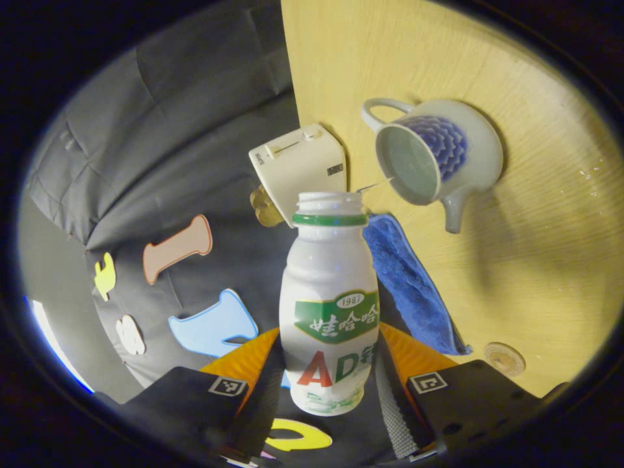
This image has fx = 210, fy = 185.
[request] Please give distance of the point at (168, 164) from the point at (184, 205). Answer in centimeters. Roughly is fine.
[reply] 17 centimeters
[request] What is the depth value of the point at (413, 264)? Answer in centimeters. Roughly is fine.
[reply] 31 centimeters
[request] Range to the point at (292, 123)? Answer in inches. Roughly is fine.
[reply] 21 inches
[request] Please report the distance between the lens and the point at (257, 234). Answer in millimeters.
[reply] 493 millimeters
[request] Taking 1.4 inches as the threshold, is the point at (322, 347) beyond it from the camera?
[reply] Yep
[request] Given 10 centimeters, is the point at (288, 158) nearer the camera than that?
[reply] Nope
